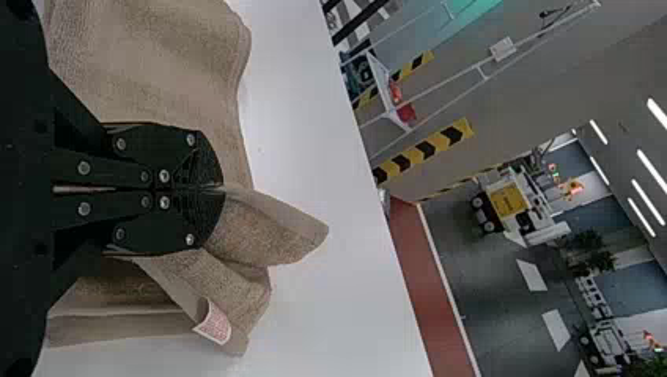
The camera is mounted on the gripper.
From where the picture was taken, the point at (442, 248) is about 3.35 meters away.
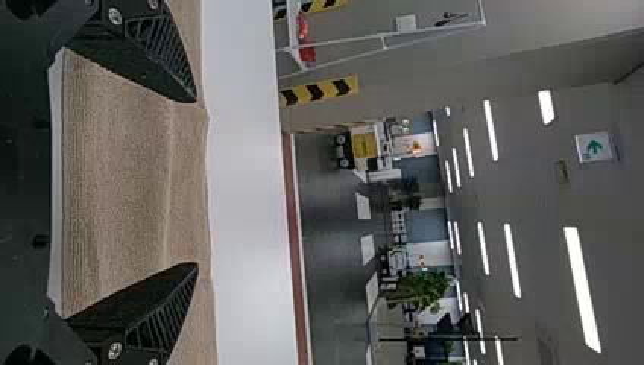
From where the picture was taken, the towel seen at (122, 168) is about 0.26 meters away.
